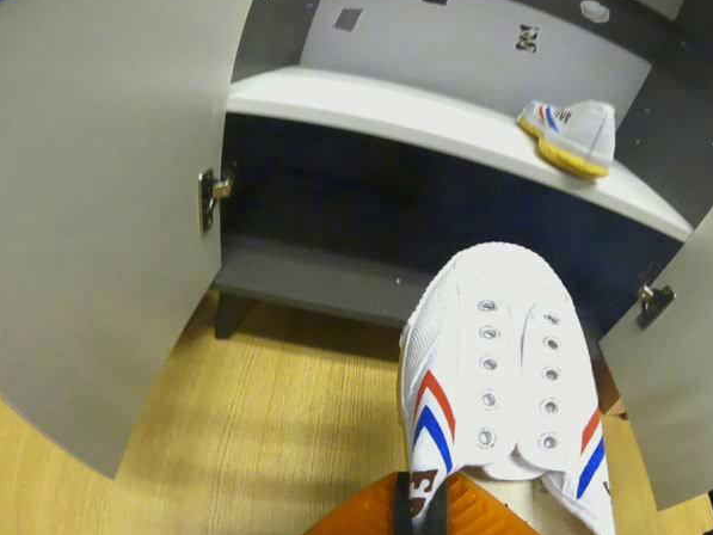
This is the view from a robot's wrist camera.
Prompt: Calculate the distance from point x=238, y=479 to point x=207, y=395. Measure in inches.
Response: about 3.2 in

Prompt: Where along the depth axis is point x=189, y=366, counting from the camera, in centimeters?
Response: about 29.8 cm

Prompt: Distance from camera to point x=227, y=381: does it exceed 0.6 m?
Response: no

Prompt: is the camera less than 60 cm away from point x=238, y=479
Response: yes

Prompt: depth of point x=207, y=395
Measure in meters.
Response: about 0.280 m

